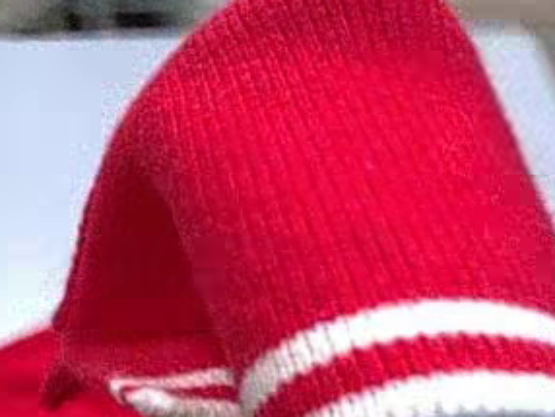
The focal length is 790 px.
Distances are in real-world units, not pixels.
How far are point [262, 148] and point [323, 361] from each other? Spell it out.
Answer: Two centimetres.
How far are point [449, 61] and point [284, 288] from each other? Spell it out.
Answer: Three centimetres.
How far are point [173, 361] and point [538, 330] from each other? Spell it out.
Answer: Four centimetres.
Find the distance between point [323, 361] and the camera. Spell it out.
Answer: Six centimetres.
